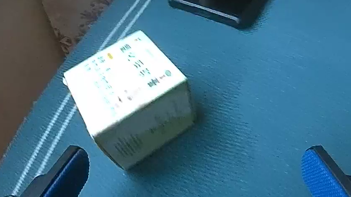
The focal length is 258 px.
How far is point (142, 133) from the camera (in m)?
0.12
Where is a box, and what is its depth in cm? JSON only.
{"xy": [133, 97], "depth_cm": 10.7}
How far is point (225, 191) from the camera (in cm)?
12.3
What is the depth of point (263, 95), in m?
0.16
